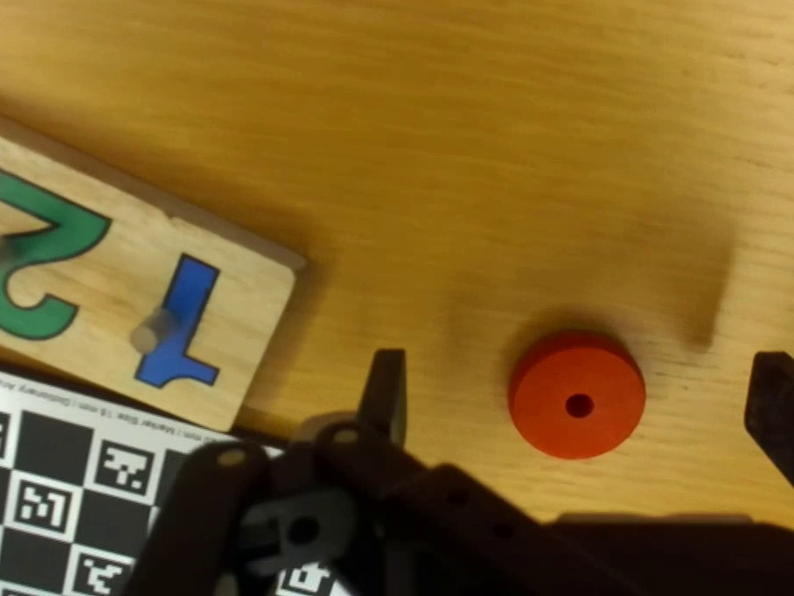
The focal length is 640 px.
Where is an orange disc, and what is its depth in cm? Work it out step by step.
Position in the image: (578, 387)
Edges: (510, 395), (644, 395)
Span in pixels = 644 - 510 = 134 px
Physical span ≈ 3.6 cm
Distance = focal length * physical span / span in pixels = 640 * 3.6 / 134 = 17.2 cm
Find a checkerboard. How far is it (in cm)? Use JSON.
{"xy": [38, 466], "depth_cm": 18.4}
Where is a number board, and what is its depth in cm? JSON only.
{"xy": [123, 255], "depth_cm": 15.8}
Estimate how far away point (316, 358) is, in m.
0.180
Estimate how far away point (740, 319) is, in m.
0.174
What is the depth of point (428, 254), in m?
0.168
